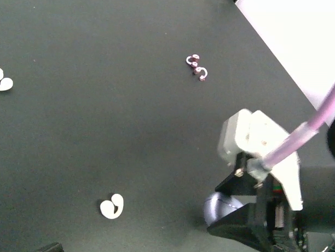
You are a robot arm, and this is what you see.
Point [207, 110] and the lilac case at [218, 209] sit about 208 millimeters from each other.
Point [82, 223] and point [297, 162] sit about 214 millimeters from each other.
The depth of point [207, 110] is 436 millimeters.
